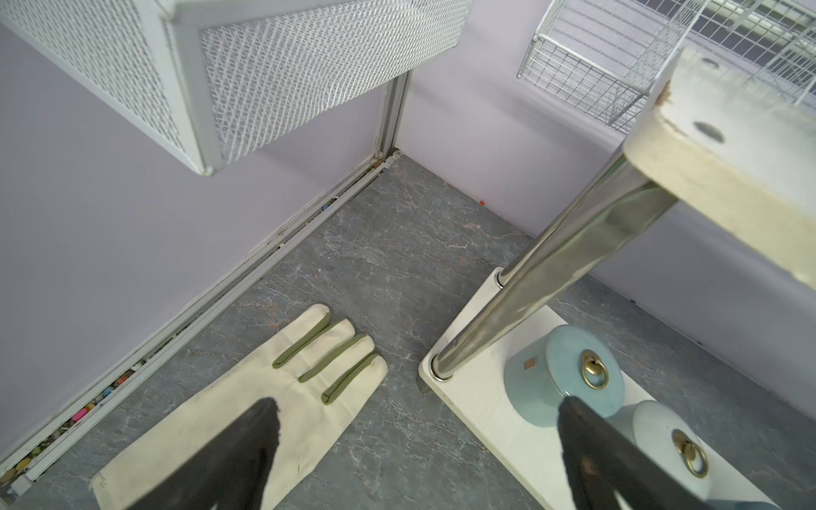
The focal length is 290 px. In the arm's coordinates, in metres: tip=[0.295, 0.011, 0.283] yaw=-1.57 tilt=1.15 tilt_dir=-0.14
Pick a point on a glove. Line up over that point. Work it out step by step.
Glove: at (318, 369)
Where the gripper would land: (336, 464)
Error right in the image ≈ -0.034 m
Error up in the image ≈ 0.085 m
Image right, in the arm's axes = (cos(yaw), sin(yaw)) = (cos(-1.57), sin(-1.57)) = (0.001, -1.000)
Image up, in the arm's axes = (-sin(yaw), cos(yaw)) = (1.000, 0.001)
Move = error right × image right + error up × image up = -0.034 × (0.001, -1.000) + 0.085 × (1.000, 0.001) = (0.085, 0.034) m
New position = tip + move = (0.295, 0.011) + (0.085, 0.034) = (0.380, 0.045) m
Length of the move = √(0.085² + 0.034²) = 0.092 m
Lined up before the move (within 0.02 m)? 0.092 ≥ 0.02, so no
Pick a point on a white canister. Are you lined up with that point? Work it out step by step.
White canister: at (647, 422)
Where the gripper would land: (336, 464)
Error right in the image ≈ 0.262 m
Error up in the image ≈ 0.026 m
Image right, in the arm's axes = (cos(yaw), sin(yaw)) = (cos(-1.57), sin(-1.57)) = (0.001, -1.000)
Image up, in the arm's axes = (-sin(yaw), cos(yaw)) = (1.000, 0.001)
Move = error right × image right + error up × image up = 0.262 × (0.001, -1.000) + 0.026 × (1.000, 0.001) = (0.026, -0.262) m
New position = tip + move = (0.295, 0.011) + (0.026, -0.262) = (0.321, -0.251) m
Length of the move = √(0.026² + (-0.262)²) = 0.263 m
Lined up (within 0.02 m)? 0.263 ≥ 0.02, so no
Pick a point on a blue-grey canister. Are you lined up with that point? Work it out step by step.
Blue-grey canister: at (565, 365)
Where the gripper would land: (336, 464)
Error right in the image ≈ 0.183 m
Error up in the image ≈ 0.065 m
Image right, in the arm's axes = (cos(yaw), sin(yaw)) = (cos(-1.57), sin(-1.57)) = (0.001, -1.000)
Image up, in the arm's axes = (-sin(yaw), cos(yaw)) = (1.000, 0.001)
Move = error right × image right + error up × image up = 0.183 × (0.001, -1.000) + 0.065 × (1.000, 0.001) = (0.065, -0.183) m
New position = tip + move = (0.295, 0.011) + (0.065, -0.183) = (0.360, -0.172) m
Length of the move = √(0.065² + (-0.183)²) = 0.194 m
Lined up (within 0.02 m)? 0.194 ≥ 0.02, so no
